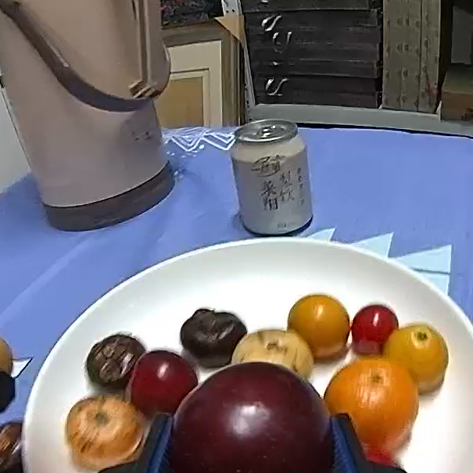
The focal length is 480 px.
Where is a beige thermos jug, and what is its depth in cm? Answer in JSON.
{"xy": [78, 84], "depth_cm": 37.5}
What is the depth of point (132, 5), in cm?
39.0
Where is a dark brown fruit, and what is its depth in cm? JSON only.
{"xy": [1, 456], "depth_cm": 24.6}
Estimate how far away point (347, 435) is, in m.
0.109
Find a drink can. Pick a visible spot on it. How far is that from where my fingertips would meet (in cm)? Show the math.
Where the fingertips would meet: at (253, 441), depth ≈ 12.9 cm
Drink can: at (274, 178), depth ≈ 38.2 cm
Forward = object depth - fingertip depth = 38.2 - 12.9 = 25.3 cm
Right of the fingertips ≈ 1.9 cm
Down from the fingertips ≈ -14.3 cm
Total distance = √(forward² + right² + down²) = √(25.3² + 1.9² + (-14.3)²) = 29.1 cm
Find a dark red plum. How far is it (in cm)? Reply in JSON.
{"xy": [252, 444], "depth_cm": 10.1}
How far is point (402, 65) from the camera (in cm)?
115.6
